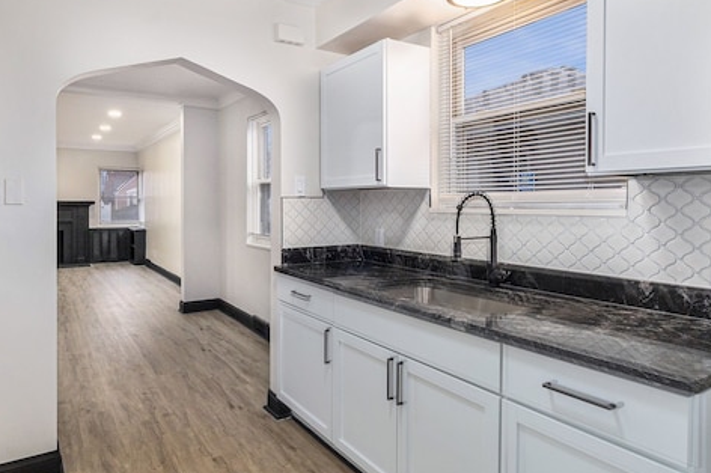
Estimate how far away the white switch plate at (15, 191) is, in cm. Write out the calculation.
Edges: (14, 177), (14, 205)
Actual size: about 14.0 cm
Size in the image = 205 - 177 = 28 px
Focal length: about 470 px
Distance from the camera = focal length * actual size / size in the image = 470 * 14.0 / 28 = 235.0 cm
